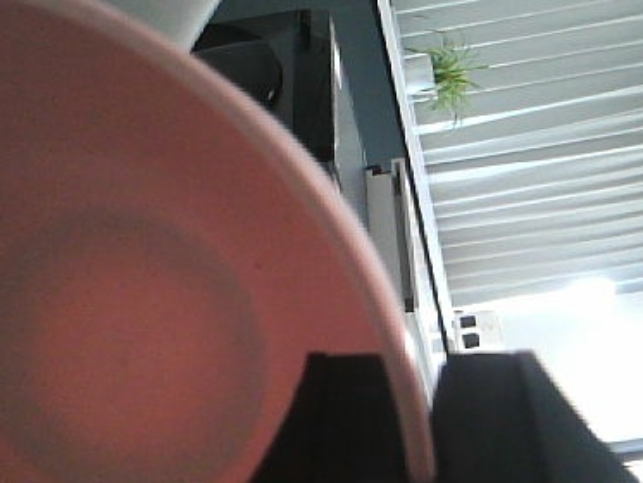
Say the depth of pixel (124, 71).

About 13.8 centimeters.

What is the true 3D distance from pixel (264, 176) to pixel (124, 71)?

That's roughly 2.8 centimeters.

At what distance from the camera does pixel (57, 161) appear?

Depth: 16.1 centimeters.

